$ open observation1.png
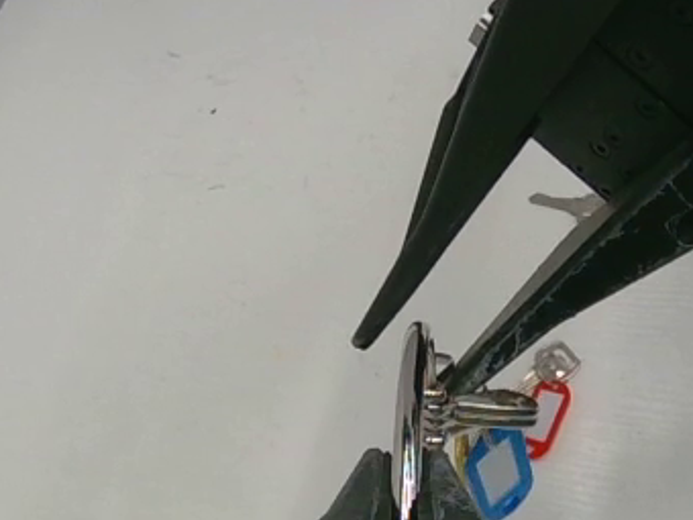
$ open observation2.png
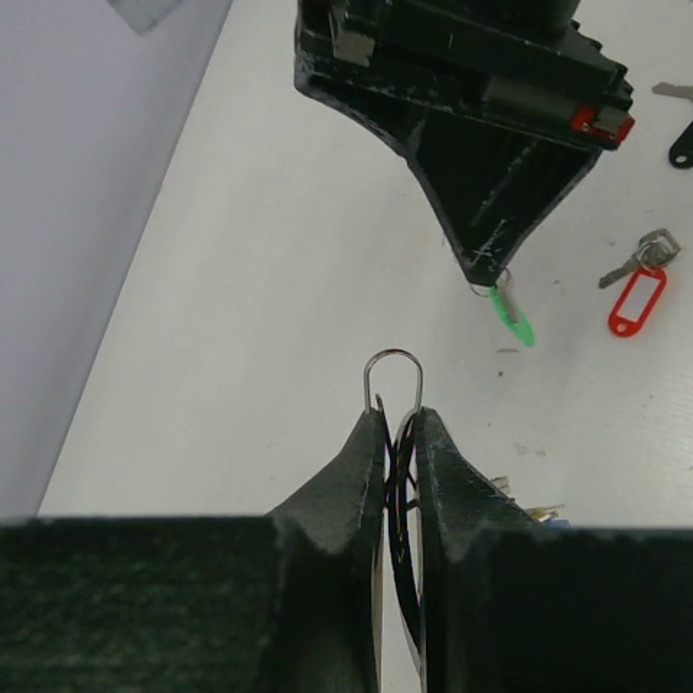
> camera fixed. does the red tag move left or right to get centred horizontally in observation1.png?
Left
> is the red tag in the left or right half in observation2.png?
Right
